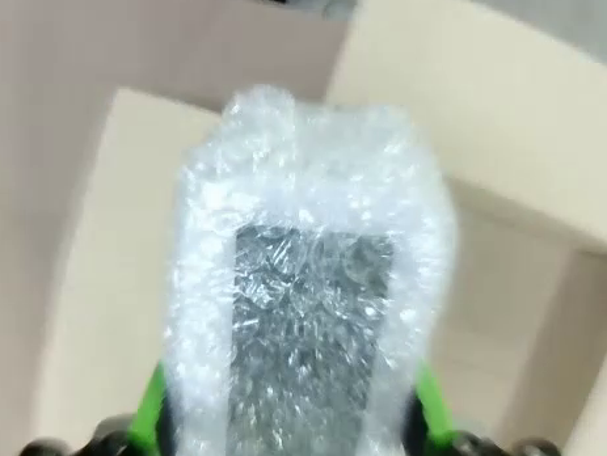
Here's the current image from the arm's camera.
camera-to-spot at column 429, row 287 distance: 0.108m
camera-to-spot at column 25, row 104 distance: 0.398m
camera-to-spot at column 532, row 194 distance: 0.277m
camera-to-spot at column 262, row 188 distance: 0.100m
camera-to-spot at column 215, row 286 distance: 0.106m
